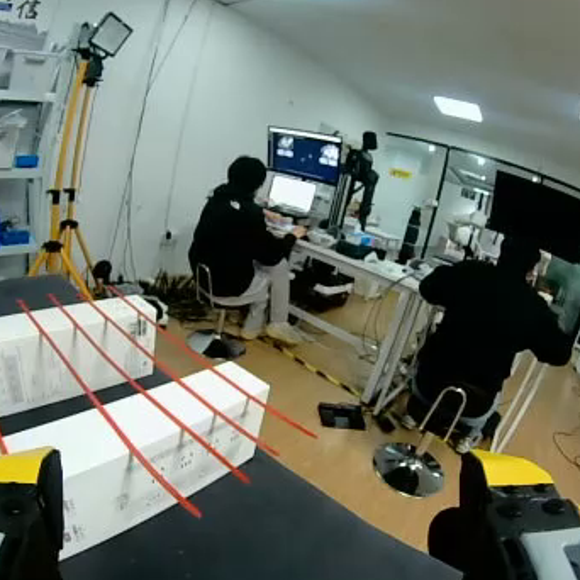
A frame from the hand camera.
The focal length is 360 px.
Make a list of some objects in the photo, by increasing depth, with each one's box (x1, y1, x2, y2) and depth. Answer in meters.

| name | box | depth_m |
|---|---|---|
| white cardboard box | [5, 363, 270, 560] | 0.238 |
| white storage bin | [8, 51, 58, 95] | 1.290 |
| round metal stool | [373, 387, 466, 499] | 1.416 |
| computer monitor | [268, 127, 343, 185] | 2.353 |
| computer monitor | [268, 173, 317, 214] | 2.569 |

